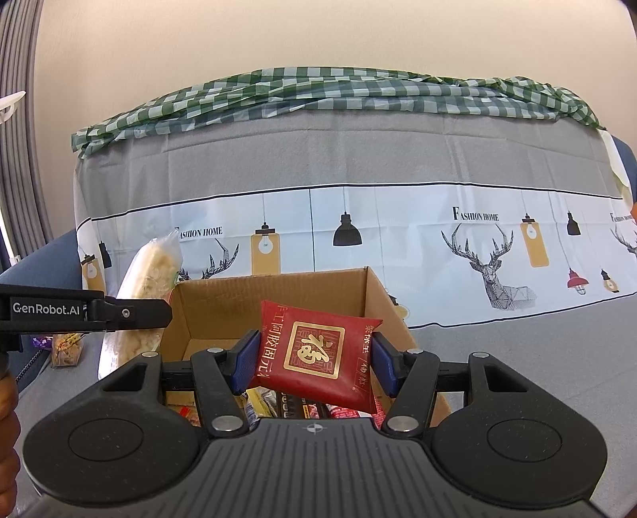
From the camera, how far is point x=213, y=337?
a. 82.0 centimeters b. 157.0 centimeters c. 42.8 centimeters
c
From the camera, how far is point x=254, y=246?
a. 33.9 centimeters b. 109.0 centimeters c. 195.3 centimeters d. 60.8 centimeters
d
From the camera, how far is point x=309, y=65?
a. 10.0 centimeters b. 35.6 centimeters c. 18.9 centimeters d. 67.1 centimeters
d
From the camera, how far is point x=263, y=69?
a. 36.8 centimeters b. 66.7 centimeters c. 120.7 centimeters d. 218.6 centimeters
b
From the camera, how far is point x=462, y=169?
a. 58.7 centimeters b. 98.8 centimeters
a
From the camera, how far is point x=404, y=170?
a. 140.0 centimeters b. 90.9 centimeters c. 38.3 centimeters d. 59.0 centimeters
d
